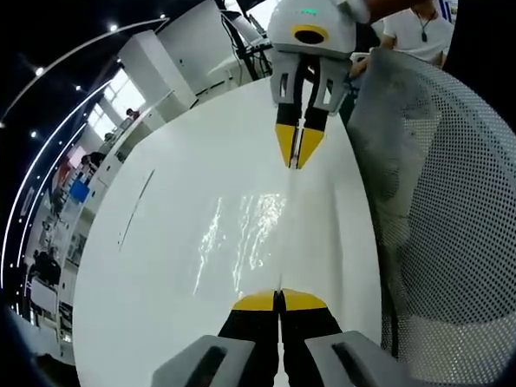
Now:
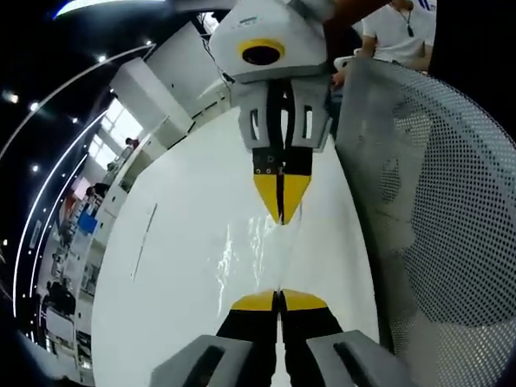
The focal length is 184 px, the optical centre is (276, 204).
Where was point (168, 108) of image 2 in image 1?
[174, 83]
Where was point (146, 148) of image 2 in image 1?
[146, 120]
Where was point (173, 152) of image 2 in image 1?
[175, 123]
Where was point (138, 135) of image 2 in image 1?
[139, 107]
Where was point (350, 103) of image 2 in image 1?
[368, 88]
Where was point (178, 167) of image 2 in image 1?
[179, 138]
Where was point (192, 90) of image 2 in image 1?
[201, 67]
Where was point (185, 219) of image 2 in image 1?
[181, 187]
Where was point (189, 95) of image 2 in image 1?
[197, 71]
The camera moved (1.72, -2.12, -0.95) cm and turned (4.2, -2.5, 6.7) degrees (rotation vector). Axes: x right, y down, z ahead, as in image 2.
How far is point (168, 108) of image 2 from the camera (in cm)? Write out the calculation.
Same point in image 1: (174, 83)
Lens distortion: too large to triangulate
Depth: about 313.9 cm
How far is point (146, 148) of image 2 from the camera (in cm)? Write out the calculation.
Same point in image 1: (146, 120)
Lens distortion: too large to triangulate
Depth: about 241.6 cm
